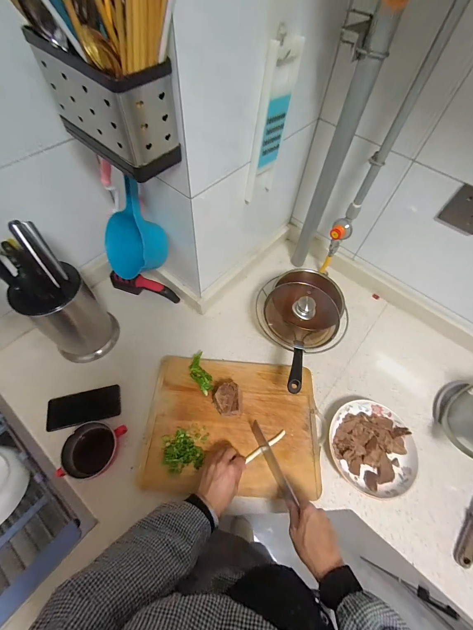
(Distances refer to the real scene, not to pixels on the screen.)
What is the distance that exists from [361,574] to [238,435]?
1038mm

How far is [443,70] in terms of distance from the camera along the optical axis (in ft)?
1.54

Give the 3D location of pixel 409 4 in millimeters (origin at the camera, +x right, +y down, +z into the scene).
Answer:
(306, -549, 479)

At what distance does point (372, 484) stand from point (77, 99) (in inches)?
34.23

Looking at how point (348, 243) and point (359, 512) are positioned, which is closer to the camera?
point (359, 512)

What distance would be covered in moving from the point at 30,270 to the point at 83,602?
51.7 centimetres

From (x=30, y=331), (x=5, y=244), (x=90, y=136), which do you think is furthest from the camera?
(x=30, y=331)

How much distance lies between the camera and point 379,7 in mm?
424

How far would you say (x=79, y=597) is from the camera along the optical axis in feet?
1.05

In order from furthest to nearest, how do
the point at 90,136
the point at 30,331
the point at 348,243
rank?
1. the point at 348,243
2. the point at 30,331
3. the point at 90,136

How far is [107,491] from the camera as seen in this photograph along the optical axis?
578 mm

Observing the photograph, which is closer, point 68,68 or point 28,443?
point 68,68

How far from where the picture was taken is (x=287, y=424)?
64.8 cm

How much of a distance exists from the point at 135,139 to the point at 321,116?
1.751ft

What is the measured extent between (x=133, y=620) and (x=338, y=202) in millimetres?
916

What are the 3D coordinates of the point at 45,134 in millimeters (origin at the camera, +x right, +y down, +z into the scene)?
(-482, -457, 685)

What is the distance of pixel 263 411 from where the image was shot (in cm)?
66.1

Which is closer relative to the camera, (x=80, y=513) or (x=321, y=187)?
(x=80, y=513)

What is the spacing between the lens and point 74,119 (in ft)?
1.37

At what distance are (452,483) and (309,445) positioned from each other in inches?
13.30

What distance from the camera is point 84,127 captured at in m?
0.41

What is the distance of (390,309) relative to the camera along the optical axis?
869 millimetres

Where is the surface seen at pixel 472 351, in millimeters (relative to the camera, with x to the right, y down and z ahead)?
(704, 109, 810)
